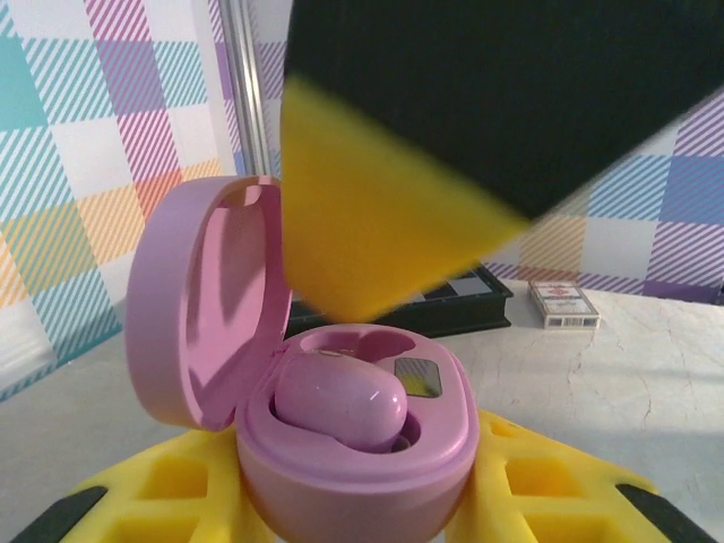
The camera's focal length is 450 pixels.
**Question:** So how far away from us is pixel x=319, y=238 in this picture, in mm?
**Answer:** 64 mm

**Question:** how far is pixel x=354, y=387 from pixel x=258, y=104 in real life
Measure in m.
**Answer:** 0.793 m

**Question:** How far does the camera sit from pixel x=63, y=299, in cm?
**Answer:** 53.7 cm

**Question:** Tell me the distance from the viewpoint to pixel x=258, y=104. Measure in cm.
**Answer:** 77.4 cm

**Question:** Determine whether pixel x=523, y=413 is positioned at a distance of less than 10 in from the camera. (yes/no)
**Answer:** no

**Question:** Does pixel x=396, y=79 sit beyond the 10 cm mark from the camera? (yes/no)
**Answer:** no

